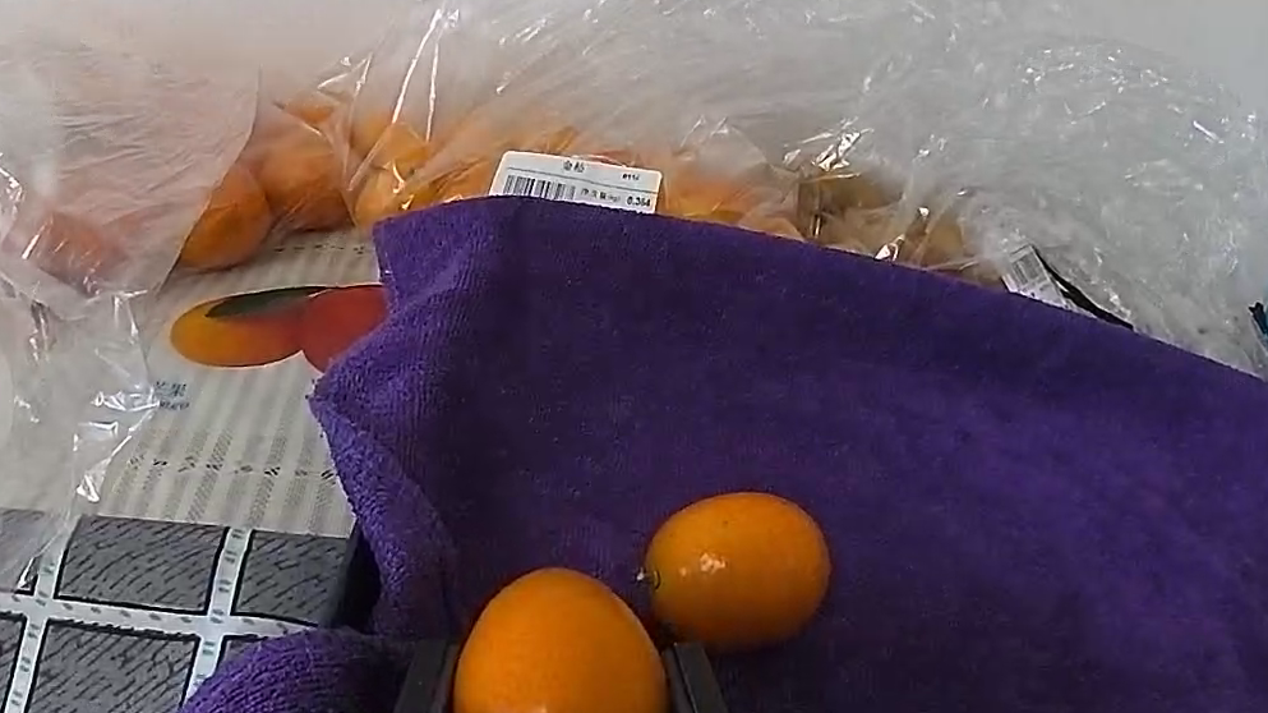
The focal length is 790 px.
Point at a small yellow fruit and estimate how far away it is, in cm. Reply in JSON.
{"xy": [737, 571], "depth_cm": 14.2}
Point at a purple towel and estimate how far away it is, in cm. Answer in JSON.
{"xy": [1070, 520], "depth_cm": 19.5}
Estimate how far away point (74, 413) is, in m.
0.165
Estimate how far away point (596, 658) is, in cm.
10.3
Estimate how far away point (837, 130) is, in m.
0.280
